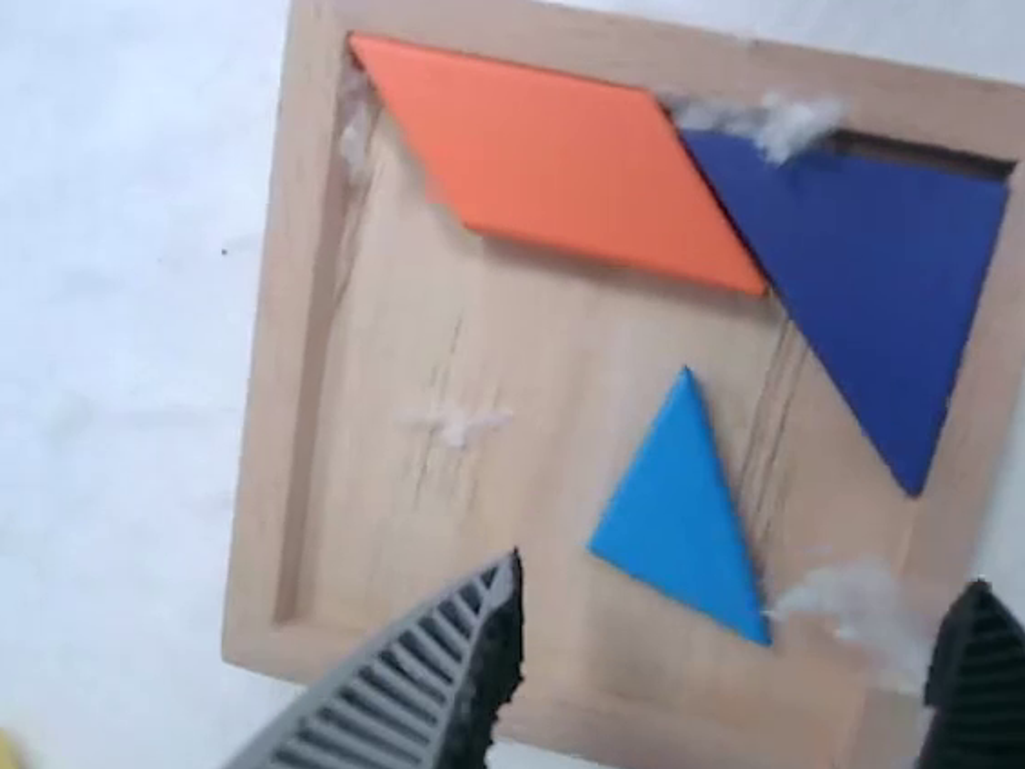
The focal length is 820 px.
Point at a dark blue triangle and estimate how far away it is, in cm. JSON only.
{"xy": [875, 249], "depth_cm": 12.1}
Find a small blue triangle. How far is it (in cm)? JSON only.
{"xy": [669, 526], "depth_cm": 13.7}
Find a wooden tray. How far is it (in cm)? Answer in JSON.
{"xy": [395, 313], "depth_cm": 14.2}
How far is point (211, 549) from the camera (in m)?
0.16
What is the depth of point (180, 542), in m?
0.16
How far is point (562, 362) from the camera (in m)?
0.14
